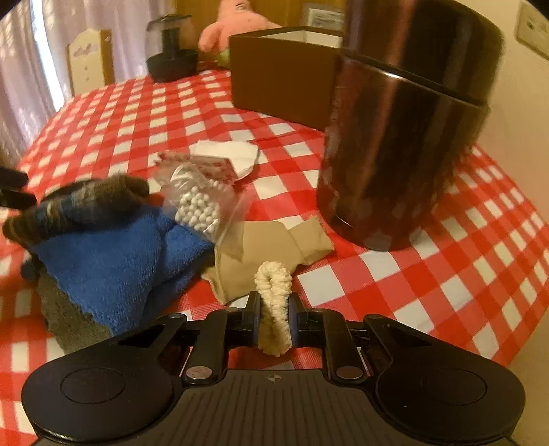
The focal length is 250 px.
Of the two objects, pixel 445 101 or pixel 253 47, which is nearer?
pixel 445 101

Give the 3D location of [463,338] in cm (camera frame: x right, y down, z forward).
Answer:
(15.1, 8.0, 15.1)

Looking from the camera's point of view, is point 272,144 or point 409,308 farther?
point 272,144

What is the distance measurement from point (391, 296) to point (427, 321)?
0.120ft

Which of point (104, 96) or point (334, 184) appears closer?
point (334, 184)

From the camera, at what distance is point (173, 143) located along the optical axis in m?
0.303

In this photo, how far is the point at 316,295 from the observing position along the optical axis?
17.9cm

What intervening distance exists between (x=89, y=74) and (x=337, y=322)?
123.1 cm

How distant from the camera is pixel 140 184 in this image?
0.654 feet

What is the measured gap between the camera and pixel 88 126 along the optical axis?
351 millimetres

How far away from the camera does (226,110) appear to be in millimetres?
354

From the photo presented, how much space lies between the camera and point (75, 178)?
259 millimetres

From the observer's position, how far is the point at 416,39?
8.2 centimetres

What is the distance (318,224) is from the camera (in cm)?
19.7

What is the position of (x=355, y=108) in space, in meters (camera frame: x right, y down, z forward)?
(0.050, -0.079, 0.138)

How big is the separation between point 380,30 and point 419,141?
0.067 m

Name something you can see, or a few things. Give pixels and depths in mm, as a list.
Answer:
- beige cloth (275,240): 190 mm
- tall brown canister (404,137): 126 mm
- cream scrunchie (275,302): 133 mm

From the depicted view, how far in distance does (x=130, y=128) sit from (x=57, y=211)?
0.255 meters
